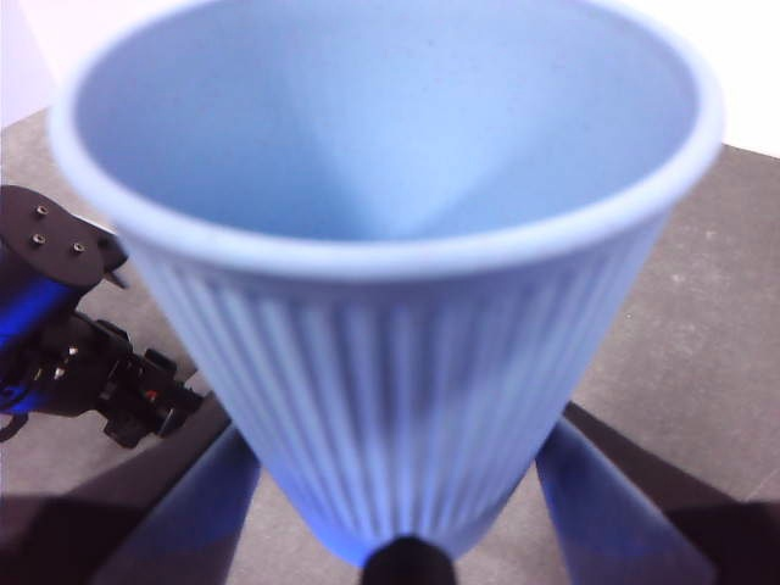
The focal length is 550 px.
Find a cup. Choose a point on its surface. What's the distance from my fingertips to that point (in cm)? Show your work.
Where the fingertips would meet: pixel (399, 396), depth ~ 13.4 cm
Cup: pixel (388, 210), depth ~ 12.0 cm
Ahead = object depth - fingertip depth = 12.0 - 13.4 = -1.4 cm
Right of the fingertips ~ -0.2 cm
Down from the fingertips ~ -4.4 cm
Straight-line distance = sqrt(ahead**2 + right**2 + down**2) = sqrt((-1.4)**2 + (-0.2)**2 + (-4.4)**2) = 4.6 cm
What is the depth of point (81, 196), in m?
0.632
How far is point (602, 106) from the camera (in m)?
0.083
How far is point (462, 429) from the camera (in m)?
0.069
